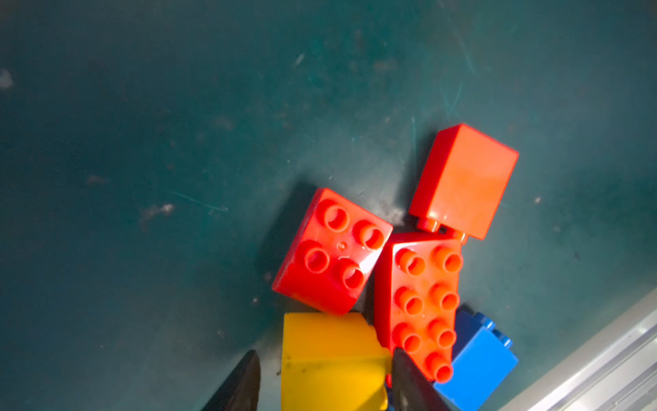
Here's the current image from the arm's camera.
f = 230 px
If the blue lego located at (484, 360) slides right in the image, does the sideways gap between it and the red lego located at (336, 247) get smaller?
no
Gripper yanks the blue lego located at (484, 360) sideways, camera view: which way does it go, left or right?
left
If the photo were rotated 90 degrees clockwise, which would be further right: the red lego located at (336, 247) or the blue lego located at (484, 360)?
the red lego
